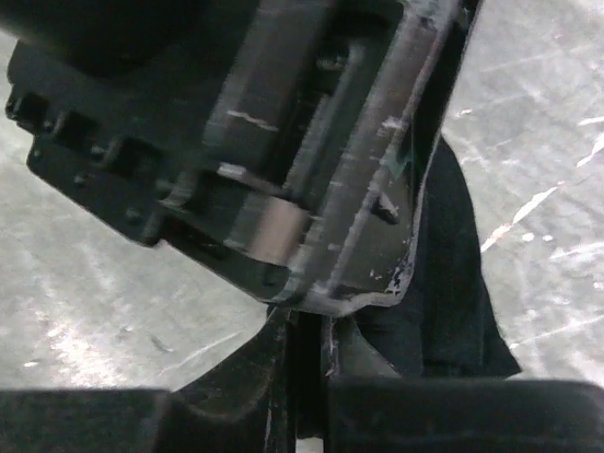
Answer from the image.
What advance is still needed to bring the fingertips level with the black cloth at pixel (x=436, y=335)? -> About 0.006m.
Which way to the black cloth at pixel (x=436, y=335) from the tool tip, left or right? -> Right.
